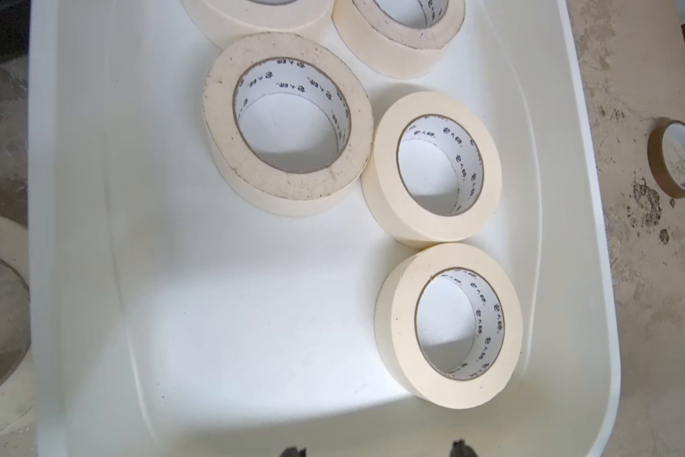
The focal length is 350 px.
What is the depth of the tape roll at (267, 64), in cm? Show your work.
Actual span: about 11.5 cm
Edges: (210, 141), (370, 104)
Span in pixels = sqrt((370 - 210)^2 + (141 - 104)^2) = 164 px
Distance from the camera = focal length * actual span / span in pixels = 350 * 11.5 / 164 = 24.5 cm
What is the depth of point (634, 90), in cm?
44.4
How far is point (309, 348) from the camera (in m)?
0.258
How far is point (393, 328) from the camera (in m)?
0.245
